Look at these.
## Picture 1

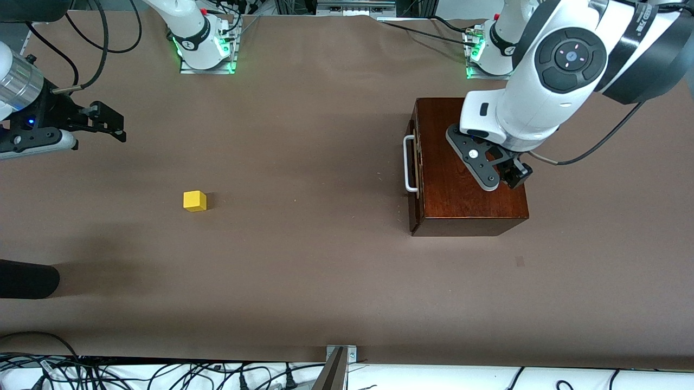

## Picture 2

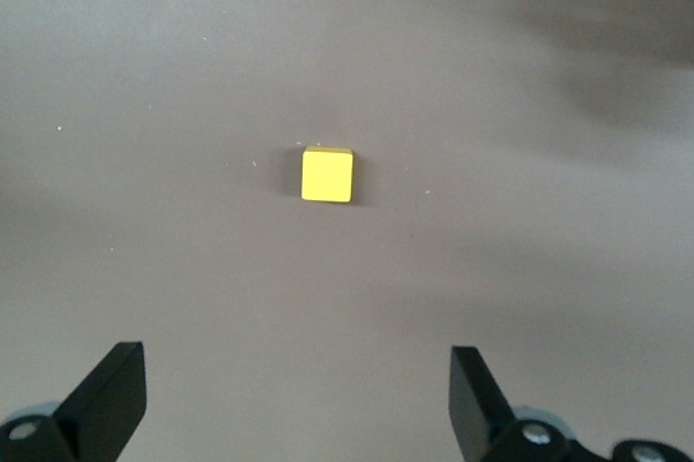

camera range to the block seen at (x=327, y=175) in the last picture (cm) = 53
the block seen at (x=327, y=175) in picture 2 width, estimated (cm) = 5
